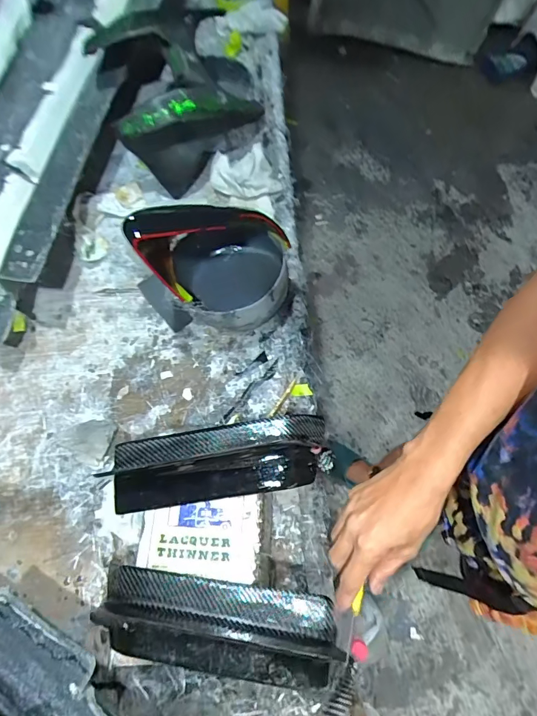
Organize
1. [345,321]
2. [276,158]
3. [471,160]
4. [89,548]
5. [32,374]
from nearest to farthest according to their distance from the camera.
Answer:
[89,548] < [32,374] < [276,158] < [345,321] < [471,160]

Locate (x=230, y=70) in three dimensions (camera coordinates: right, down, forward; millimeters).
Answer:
(-73, -558, 792)

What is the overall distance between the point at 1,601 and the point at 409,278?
4.636ft

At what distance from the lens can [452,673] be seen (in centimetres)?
113.1

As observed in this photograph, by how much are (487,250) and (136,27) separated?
1315 mm

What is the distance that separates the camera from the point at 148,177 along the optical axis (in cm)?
78.5

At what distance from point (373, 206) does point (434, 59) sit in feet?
2.126

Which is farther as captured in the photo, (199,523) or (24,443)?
(24,443)

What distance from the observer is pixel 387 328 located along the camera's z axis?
4.696 ft

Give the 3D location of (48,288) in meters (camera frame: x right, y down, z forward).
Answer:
(-0.392, -0.124, 0.726)

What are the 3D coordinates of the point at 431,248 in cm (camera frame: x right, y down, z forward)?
(60.0, -40.3, 150.5)

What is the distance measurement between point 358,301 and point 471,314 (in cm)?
39.3

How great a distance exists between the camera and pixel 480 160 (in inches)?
68.02

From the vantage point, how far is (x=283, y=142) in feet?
2.611

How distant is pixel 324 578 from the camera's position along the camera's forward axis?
0.584 metres

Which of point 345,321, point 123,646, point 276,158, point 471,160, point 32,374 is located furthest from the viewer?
point 471,160

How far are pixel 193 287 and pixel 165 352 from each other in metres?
0.133

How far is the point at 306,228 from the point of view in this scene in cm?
154.1

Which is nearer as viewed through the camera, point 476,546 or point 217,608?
point 217,608

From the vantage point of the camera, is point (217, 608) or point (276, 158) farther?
point (276, 158)

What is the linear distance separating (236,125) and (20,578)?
0.805m

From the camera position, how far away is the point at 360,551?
36.9 cm

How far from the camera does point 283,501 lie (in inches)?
23.80
